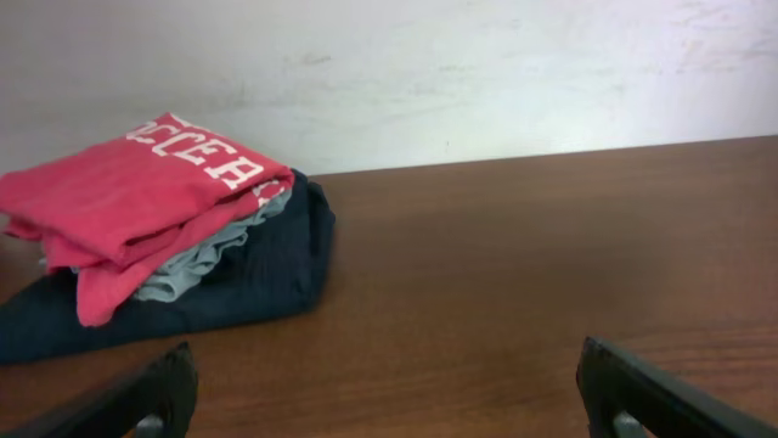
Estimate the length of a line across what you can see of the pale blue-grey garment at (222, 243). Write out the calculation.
Physical span ≈ 17.8 cm
Opposite edges: (143, 300), (289, 196)
Span in pixels = √((289 − 143)² + (300 − 196)²) = 179 px
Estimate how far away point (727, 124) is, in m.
0.64
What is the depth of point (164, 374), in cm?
8.2
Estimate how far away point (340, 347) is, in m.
0.32
